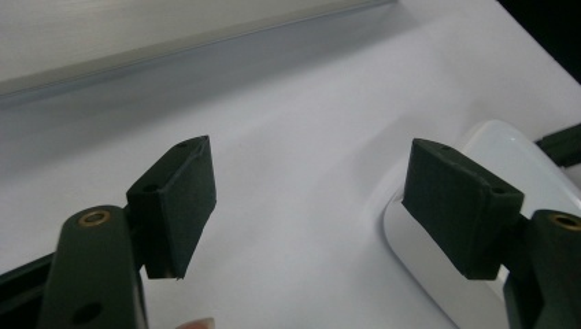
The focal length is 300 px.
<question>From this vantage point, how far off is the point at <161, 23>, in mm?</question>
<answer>191mm.</answer>
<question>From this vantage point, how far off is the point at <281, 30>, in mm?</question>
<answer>251mm.</answer>
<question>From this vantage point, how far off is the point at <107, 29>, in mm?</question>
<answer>175mm.</answer>
